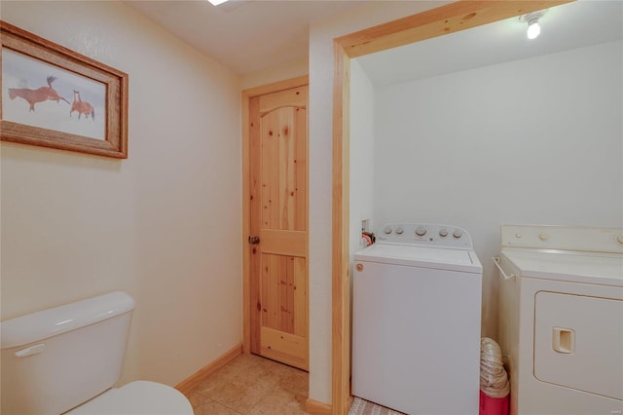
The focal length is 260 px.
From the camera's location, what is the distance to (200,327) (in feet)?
6.07

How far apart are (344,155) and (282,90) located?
95cm

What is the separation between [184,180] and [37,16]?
0.95 meters

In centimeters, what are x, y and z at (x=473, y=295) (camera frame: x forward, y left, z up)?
(137, -86, -47)

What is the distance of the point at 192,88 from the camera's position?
5.85 ft

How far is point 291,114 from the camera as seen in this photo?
2006 mm

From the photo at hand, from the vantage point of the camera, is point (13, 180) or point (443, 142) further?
point (443, 142)

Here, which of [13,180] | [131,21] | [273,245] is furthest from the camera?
[273,245]

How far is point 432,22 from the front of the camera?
123 centimetres

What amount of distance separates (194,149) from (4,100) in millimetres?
884

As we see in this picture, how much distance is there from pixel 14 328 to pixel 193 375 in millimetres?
1129

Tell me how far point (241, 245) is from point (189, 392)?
1.06 m

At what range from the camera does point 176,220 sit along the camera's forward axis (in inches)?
66.7

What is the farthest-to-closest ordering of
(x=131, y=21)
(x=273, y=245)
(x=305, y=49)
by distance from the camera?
(x=273, y=245)
(x=305, y=49)
(x=131, y=21)

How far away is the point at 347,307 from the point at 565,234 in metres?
1.46

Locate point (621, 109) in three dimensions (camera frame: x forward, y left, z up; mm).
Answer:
(1612, -1940, 612)

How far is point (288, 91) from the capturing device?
2020mm

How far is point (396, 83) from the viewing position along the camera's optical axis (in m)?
2.22

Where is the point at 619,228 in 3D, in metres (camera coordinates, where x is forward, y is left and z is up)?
(1.55, -1.85, -0.13)

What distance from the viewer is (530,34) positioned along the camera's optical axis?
1.45m

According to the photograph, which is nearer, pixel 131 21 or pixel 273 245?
pixel 131 21

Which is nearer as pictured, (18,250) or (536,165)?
(18,250)

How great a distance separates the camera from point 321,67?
1.48 meters
